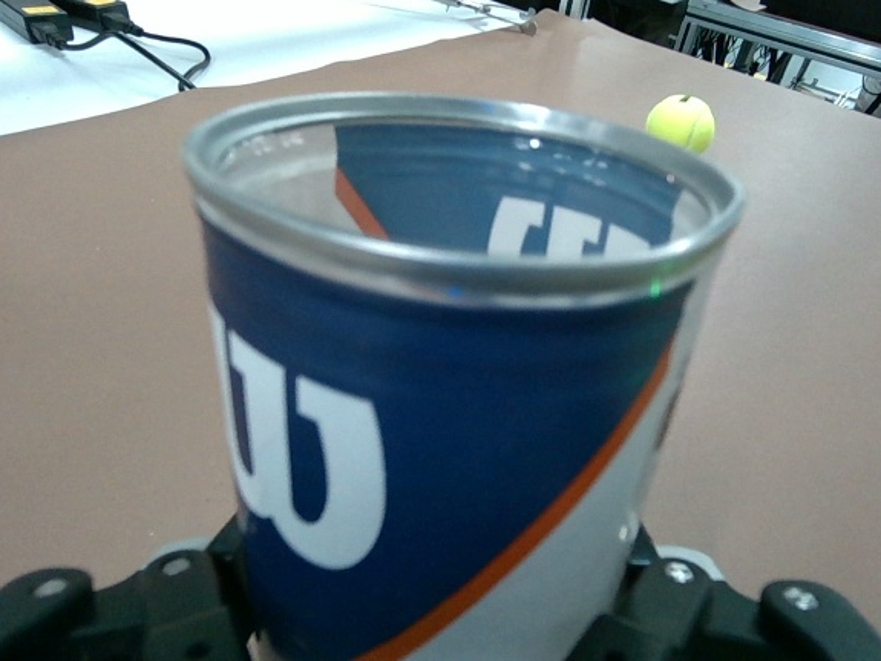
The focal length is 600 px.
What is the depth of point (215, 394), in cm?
30.3
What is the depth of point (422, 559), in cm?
8.5
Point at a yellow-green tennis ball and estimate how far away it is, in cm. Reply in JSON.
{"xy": [681, 120], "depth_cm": 57.4}
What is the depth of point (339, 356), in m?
0.075
